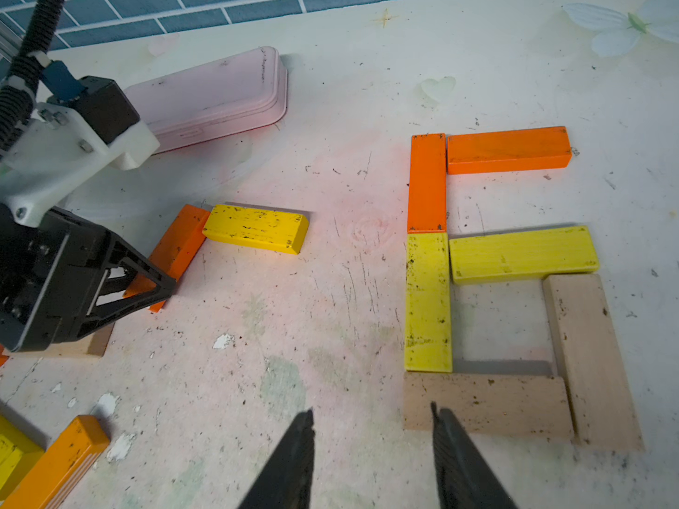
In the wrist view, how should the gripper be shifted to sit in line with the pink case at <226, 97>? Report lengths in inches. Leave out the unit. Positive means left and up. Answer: [5.7, 2.8]
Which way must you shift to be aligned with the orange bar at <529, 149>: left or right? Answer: right
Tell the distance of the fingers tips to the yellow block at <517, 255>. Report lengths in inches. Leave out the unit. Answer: 6.3
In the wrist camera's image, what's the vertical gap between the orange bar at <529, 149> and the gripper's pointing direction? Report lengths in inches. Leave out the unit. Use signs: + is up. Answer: 1.6
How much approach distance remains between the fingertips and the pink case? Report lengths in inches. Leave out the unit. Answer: 11.3
